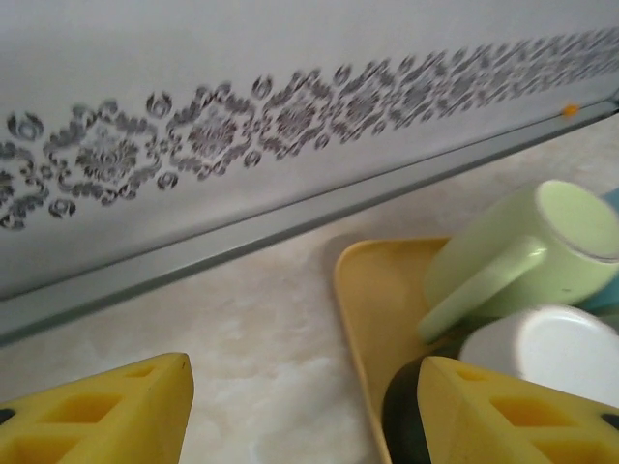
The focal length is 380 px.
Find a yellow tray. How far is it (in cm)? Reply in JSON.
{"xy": [379, 273], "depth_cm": 27.6}
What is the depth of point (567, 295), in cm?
19.9
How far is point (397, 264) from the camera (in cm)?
28.4
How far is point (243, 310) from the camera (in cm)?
24.3
